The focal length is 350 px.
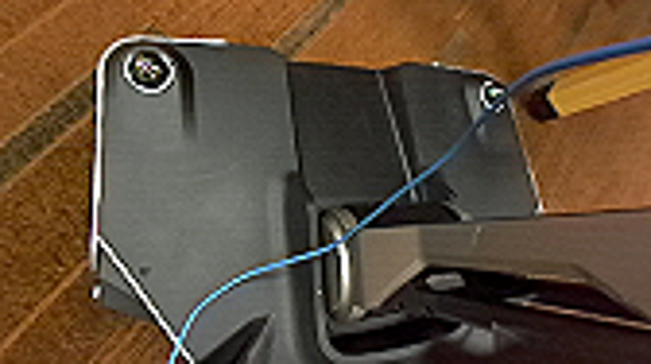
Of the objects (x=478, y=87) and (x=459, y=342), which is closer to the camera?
(x=459, y=342)

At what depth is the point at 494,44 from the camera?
107.9 centimetres

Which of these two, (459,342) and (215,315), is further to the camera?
(459,342)

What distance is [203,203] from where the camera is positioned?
15.91 inches

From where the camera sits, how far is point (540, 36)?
3.800ft

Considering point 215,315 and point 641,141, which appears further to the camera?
point 641,141

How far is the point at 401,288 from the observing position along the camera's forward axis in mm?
345

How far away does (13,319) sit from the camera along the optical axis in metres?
0.561

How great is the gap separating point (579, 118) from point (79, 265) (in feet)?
4.750

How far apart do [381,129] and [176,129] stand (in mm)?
296

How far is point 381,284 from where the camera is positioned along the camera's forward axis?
0.346 metres

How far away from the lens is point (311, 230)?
1.299 feet

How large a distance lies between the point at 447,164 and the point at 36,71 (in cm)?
72.7

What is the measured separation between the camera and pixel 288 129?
0.457 meters

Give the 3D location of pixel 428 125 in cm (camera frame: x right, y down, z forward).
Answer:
(16.1, -8.8, 54.9)

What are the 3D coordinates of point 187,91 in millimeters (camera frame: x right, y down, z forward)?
(-168, -112, 431)

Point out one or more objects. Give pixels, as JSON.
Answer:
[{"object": "blue cable", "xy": [408, 187]}]

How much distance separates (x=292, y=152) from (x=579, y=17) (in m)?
1.348
